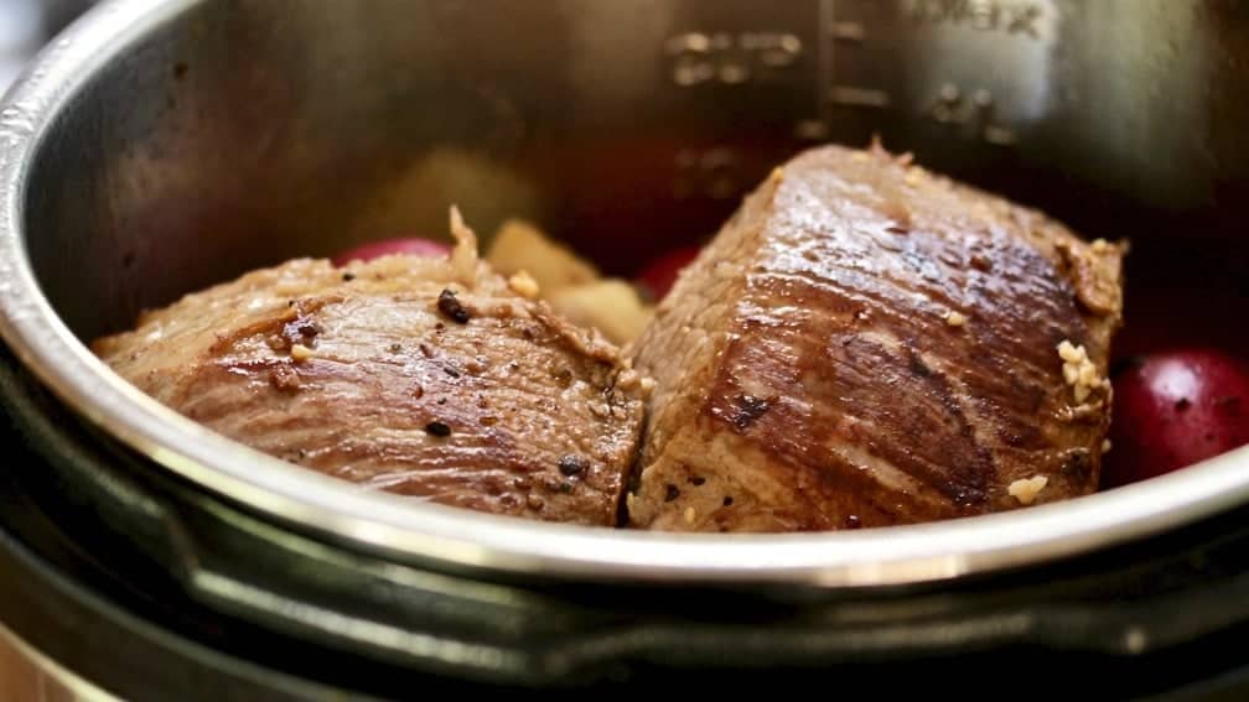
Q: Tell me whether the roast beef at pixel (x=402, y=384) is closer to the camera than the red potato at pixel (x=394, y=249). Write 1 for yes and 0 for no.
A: 1
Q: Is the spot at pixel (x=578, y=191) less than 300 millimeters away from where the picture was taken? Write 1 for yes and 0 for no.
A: 0
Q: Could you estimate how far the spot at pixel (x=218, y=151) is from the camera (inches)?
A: 21.2 inches from the camera.
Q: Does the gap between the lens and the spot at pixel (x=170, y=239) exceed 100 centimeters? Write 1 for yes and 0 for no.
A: 0
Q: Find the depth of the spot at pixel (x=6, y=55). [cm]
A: The spot at pixel (x=6, y=55) sits about 74.2 centimeters away.
